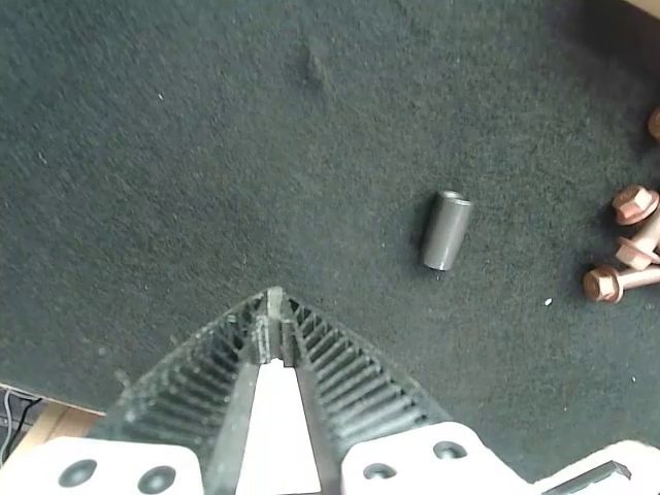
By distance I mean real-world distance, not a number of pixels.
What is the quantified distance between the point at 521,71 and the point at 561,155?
44 mm

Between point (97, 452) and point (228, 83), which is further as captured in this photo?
point (228, 83)

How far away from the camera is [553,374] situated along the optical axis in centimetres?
25.3

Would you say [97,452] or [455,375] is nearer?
[97,452]

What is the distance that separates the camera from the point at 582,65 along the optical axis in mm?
201

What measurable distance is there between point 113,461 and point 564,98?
21.5cm

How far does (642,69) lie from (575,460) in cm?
21.5

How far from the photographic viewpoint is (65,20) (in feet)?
0.65

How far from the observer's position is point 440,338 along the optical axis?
240 mm

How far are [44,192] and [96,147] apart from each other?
0.03m

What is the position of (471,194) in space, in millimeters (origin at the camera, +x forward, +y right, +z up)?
(221, 72, 21)

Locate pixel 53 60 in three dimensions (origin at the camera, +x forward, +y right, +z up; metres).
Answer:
(0.202, -0.115, 0.077)

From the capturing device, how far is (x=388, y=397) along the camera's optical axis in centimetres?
9.2

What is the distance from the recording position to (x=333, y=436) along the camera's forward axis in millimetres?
84

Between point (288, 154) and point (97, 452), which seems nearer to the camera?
point (97, 452)

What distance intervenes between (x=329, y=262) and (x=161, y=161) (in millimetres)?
91

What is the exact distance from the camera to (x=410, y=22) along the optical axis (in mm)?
194

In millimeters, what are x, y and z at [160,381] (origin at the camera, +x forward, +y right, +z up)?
(94, -32, -28)

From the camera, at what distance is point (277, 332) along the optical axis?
121 millimetres

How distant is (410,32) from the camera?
0.20 m

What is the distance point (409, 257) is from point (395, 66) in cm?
8.7
